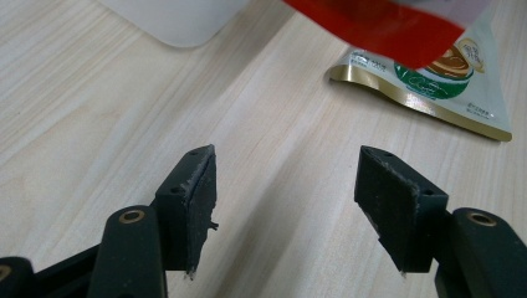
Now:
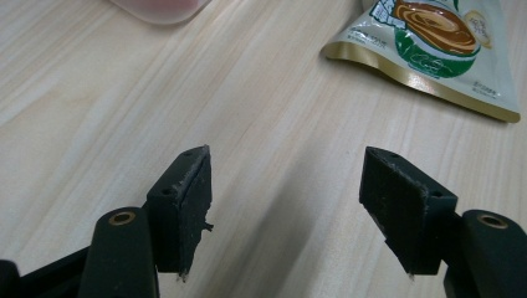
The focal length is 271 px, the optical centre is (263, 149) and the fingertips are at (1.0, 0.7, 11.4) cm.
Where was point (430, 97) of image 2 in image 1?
[427, 117]
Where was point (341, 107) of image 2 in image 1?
[344, 124]
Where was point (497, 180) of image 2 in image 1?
[491, 195]
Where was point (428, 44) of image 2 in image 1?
[424, 68]
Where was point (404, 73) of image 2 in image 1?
[402, 94]
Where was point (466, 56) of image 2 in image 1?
[460, 79]
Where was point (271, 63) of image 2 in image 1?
[280, 84]
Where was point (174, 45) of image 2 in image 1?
[192, 65]
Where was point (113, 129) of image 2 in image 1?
[137, 141]
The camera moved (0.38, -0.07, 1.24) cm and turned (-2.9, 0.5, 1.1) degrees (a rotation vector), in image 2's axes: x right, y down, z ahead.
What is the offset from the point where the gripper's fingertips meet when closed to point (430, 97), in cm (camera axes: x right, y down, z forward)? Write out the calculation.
In image 1: (427, 117)
Lens distortion: small
Corrected for the turn = (427, 117) rotated by (2.9, -0.5, -1.1) degrees = (424, 100)
Parallax in x = 424 - 430 = -6 px, too small to triangulate
Estimated depth: about 16.5 cm
Right of the camera = (x - centre x) * depth / focal length = (430 - 263) * 16.5 / 271 = 10.2 cm
Down from the camera = (y - centre y) * depth / focal length = (97 - 149) * 16.5 / 271 = -3.2 cm
From the fingertips = (right, down, depth) - fingertips = (10.2, -3.2, 16.5) - (1.0, 0.7, 11.4) = (9.2, -3.9, 5.1) cm
Between the fingers? no
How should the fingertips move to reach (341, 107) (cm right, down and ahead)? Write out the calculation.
In image 1: (344, 124)
Lens distortion: small
Corrected for the turn = (344, 124) rotated by (2.9, -0.5, -1.1) degrees = (341, 109)
Parallax in y = 109 - 107 = 2 px, too small to triangulate
Estimated depth: about 15.4 cm
Right of the camera = (x - centre x) * depth / focal length = (341 - 263) * 15.4 / 271 = 4.4 cm
Down from the camera = (y - centre y) * depth / focal length = (107 - 149) * 15.4 / 271 = -2.4 cm
From the fingertips = (right, down, depth) - fingertips = (4.4, -2.4, 15.4) - (1.0, 0.7, 11.4) = (3.4, -3.1, 4.0) cm
Between the fingers? no
